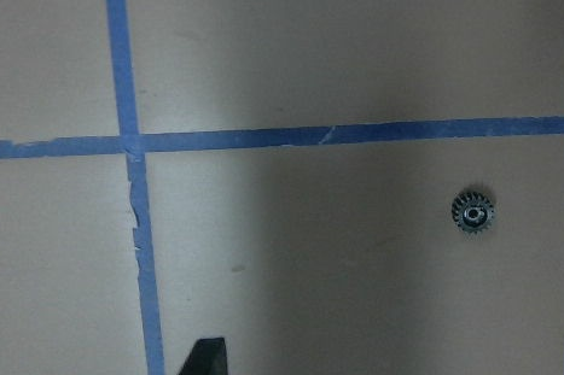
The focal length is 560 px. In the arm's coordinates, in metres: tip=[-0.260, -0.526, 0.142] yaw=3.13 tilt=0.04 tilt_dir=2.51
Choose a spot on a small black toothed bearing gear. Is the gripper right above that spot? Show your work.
Small black toothed bearing gear: pixel (472, 207)
Spot straight below the gripper: (366, 214)
Error right in the picture ≈ 0.058 m
Error up in the picture ≈ 0.003 m
Picture right, in the arm's axes = (cos(yaw), sin(yaw)) = (cos(3.13), sin(3.13)) = (-1.000, 0.012)
Picture up, in the arm's axes = (-sin(yaw), cos(yaw)) = (-0.012, -1.000)
Move = error right * picture right + error up * picture up = 0.058 * (-1.000, 0.012) + 0.003 * (-0.012, -1.000) = (-0.058, -0.002) m
New position = tip + move = (-0.260, -0.526) + (-0.058, -0.002) = (-0.318, -0.528) m
Distance to move = sqrt((-0.058)^2 + (-0.002)^2) = 0.058 m
Lined up (within 0.02 m)? 0.058 >= 0.02, so no
